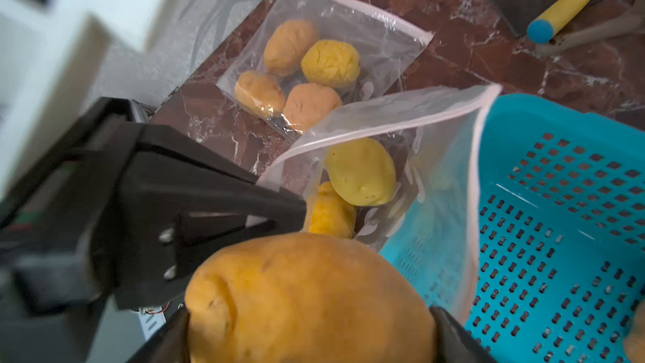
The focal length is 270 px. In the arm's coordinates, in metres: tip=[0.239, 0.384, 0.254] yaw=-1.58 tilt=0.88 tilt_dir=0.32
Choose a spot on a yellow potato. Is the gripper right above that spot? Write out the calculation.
Yellow potato: at (360, 164)
Spot straight below the gripper: (311, 318)
Gap right in the image ≈ -0.007 m, after correcting for the viewing angle (in raw pixels, the point is right of the landing spot)
Gap up in the image ≈ 0.105 m
Image right, in the arm's axes = (cos(yaw), sin(yaw)) = (cos(-1.58), sin(-1.58)) = (-0.009, -1.000)
Image up, in the arm's axes = (-sin(yaw), cos(yaw)) = (1.000, -0.009)
Move = gap right × image right + gap up × image up = -0.007 × (-0.009, -1.000) + 0.105 × (1.000, -0.009) = (0.105, 0.006) m
Goal = tip + move = (0.239, 0.384) + (0.105, 0.006) = (0.344, 0.390) m
Length of the move = √(0.105² + 0.006²) = 0.105 m
Lined up (within 0.02 m)? 0.105 ≥ 0.02, so no
